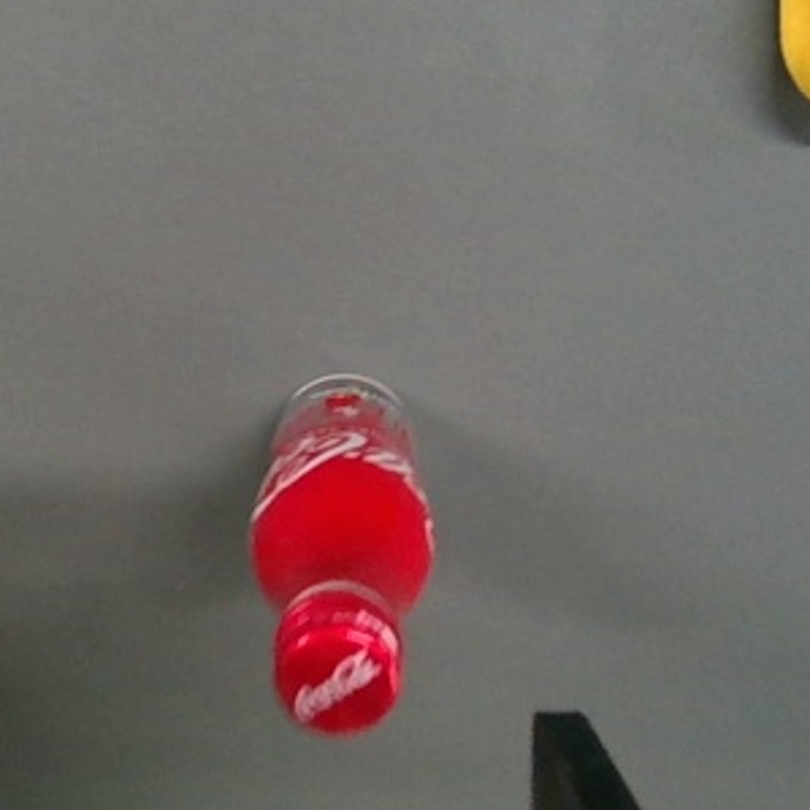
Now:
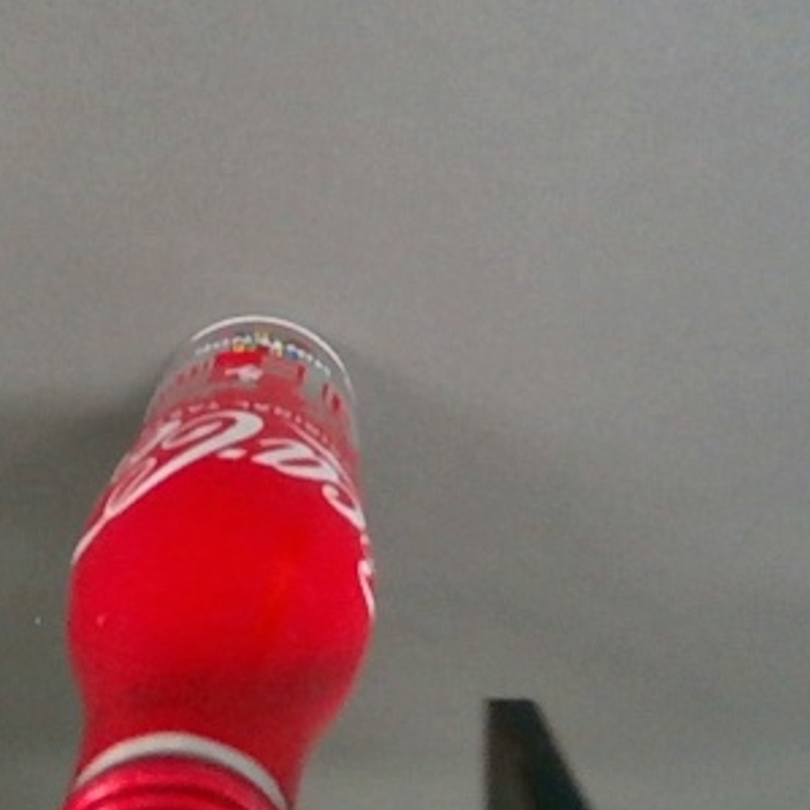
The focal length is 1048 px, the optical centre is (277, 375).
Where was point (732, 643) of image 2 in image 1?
[679, 623]
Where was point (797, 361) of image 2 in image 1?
[724, 418]
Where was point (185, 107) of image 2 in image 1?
[302, 232]
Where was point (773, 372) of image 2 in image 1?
[706, 426]
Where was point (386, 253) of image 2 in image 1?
[435, 335]
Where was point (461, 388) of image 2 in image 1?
[486, 430]
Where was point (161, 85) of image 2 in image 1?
[286, 217]
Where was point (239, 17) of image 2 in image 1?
[341, 174]
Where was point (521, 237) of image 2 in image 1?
[529, 326]
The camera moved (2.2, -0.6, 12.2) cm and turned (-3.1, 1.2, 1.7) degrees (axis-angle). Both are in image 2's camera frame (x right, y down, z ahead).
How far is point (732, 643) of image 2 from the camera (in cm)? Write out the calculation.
Same point in image 1: (679, 623)
Lens distortion: small
Without the rotation = (679, 623) rotated by (3.1, -1.2, -1.7) degrees = (656, 551)
Shift in y = 551 - 643 = -92 px
Pixels from centre = 551 - 375 = 176 px
Depth = (focal length · move down - pixels from centre · move ahead) / shift = (1048 · (-0.6) - 176 · 12.2) / (-92) = (-628.8 - 2147.2) / (-92) = -2776 / (-92) = 30.2 cm
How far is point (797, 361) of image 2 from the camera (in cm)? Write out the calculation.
Same point in image 1: (724, 418)
Lens distortion: small
Without the rotation = (724, 418) rotated by (3.1, -1.2, -1.7) degrees = (698, 348)
Shift in x = 698 - 797 = -99 px
Pixels from centre = 698 - 277 = 421 px
Depth = (focal length · move right - pixels from centre · move ahead) / shift = (1048 · 2.2 - 421 · 12.2) / (-99) = (2305.6 - 5136.2) / (-99) = -2830.6 / (-99) = 28.6 cm
